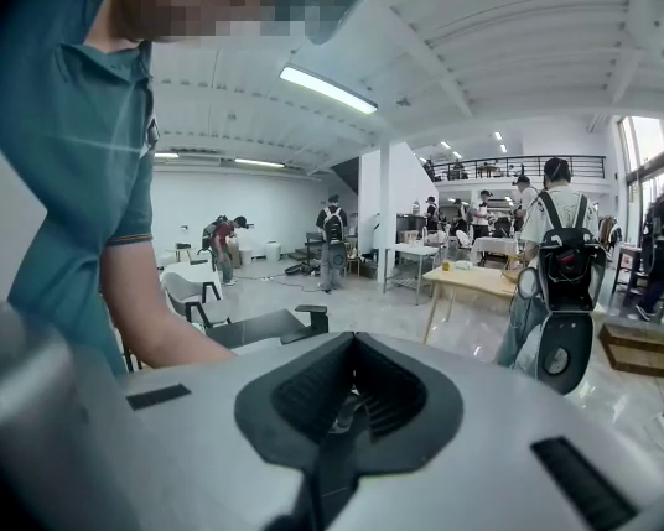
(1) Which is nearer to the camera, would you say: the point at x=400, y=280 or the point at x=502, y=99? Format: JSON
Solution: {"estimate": "point at x=502, y=99"}
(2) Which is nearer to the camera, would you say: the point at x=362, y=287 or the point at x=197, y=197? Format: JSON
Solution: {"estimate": "point at x=362, y=287"}
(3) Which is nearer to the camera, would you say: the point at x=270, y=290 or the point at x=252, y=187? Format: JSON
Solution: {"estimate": "point at x=270, y=290"}
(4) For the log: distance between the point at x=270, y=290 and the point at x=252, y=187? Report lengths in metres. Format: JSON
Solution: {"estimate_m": 3.14}
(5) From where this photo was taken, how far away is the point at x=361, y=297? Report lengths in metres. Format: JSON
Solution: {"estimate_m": 2.83}
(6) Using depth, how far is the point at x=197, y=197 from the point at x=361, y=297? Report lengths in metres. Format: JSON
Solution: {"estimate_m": 4.62}
